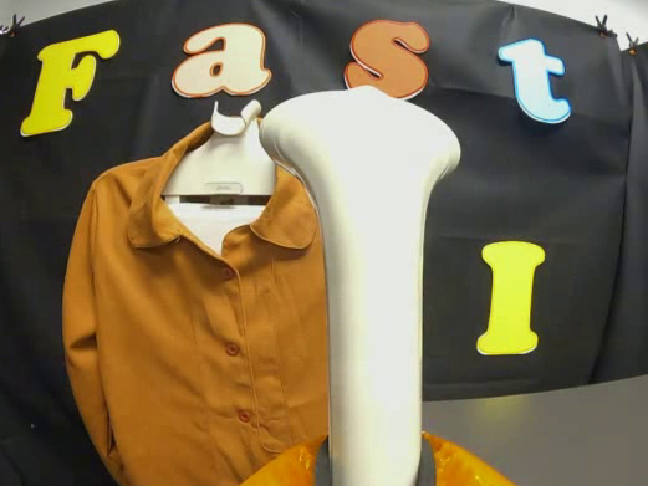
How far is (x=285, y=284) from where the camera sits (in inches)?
17.61

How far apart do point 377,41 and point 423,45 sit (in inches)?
4.42

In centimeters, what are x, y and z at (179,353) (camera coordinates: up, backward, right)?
(-14.4, -44.0, -17.2)

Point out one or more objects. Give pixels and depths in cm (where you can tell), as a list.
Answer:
- hanger (223, 165)
- steamer (370, 321): 11.1 cm
- shirt (183, 344): 44.1 cm

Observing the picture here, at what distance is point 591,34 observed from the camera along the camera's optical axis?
0.88 meters

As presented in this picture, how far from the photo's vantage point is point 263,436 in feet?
1.40

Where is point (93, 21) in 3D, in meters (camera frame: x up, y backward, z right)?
(0.723, -0.850, -0.685)

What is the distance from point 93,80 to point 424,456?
1116mm

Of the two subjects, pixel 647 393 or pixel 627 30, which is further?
pixel 627 30

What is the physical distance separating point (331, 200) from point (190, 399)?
41.8cm

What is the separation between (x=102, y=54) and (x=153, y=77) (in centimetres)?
21.0

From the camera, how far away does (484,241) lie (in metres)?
0.88

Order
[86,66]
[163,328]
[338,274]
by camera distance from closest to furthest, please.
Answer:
[338,274] → [163,328] → [86,66]

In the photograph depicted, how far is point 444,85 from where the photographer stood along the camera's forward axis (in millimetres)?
860

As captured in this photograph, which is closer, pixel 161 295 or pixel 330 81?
pixel 161 295

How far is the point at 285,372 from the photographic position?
1.431ft

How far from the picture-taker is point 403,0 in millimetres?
877

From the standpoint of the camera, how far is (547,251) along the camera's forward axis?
87.5 centimetres
